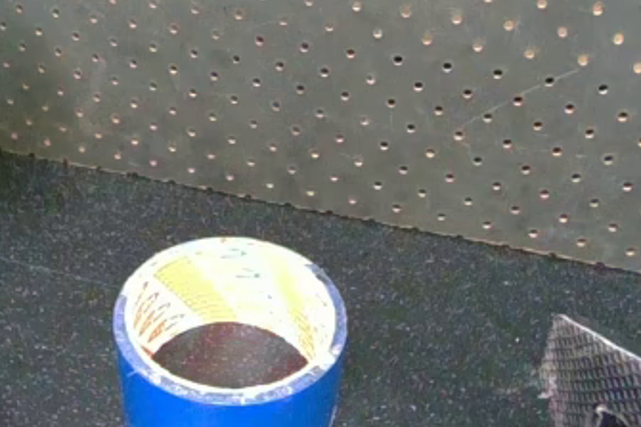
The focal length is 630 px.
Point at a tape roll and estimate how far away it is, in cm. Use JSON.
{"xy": [224, 284], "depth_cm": 29.8}
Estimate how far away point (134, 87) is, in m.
0.391
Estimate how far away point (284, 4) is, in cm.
34.3
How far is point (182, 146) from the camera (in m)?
0.399
